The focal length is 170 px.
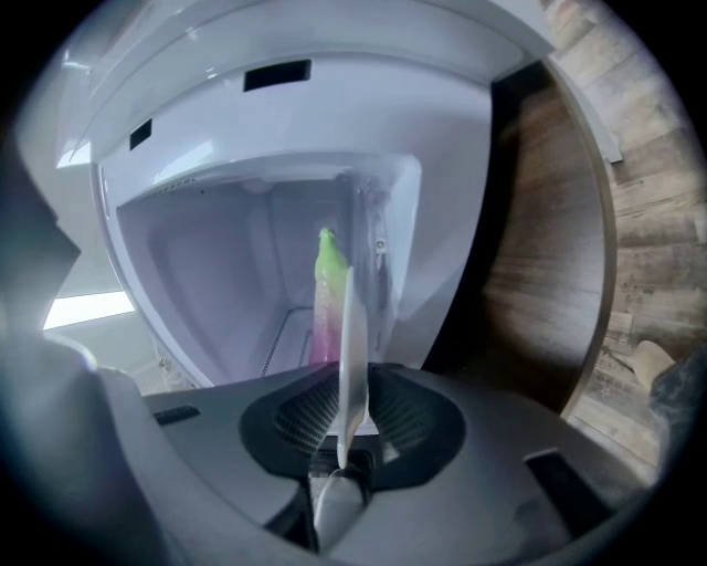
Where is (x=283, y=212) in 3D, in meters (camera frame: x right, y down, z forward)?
(-0.134, -0.125, 0.287)

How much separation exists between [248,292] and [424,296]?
0.818ft

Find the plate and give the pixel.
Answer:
(351,355)

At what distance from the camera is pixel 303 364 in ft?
0.956

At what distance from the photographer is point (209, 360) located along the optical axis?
0.132 metres

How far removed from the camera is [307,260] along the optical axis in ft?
1.121

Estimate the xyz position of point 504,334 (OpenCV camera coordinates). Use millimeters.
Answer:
(72, 26, 62)

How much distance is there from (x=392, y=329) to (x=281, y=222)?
0.970 feet

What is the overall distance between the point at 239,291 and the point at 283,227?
153mm

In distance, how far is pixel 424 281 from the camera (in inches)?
2.92

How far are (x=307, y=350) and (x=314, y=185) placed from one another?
320 mm

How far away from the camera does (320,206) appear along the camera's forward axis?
293 mm

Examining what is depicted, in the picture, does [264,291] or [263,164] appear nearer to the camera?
[263,164]

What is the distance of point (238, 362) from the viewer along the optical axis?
0.602ft

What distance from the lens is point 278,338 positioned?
0.308 m

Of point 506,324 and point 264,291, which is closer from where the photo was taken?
point 506,324

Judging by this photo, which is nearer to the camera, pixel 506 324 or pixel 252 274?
pixel 506 324

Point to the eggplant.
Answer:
(328, 297)

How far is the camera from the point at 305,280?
1.189 feet
